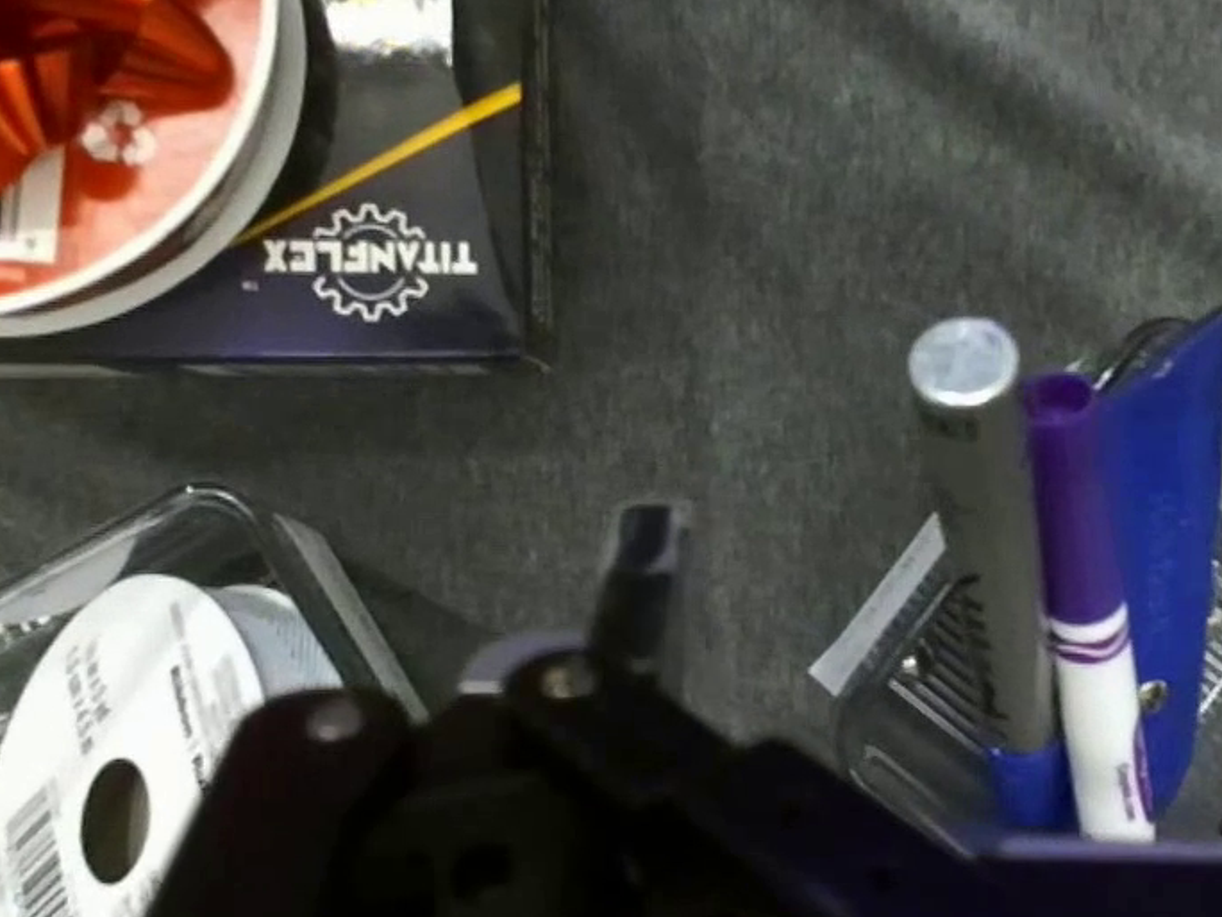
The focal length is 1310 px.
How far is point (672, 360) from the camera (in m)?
0.296
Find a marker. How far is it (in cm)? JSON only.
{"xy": [960, 354], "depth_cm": 16.5}
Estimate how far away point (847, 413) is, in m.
0.302
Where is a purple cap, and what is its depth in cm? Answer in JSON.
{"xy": [1056, 395], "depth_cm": 20.7}
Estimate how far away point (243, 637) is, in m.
0.210
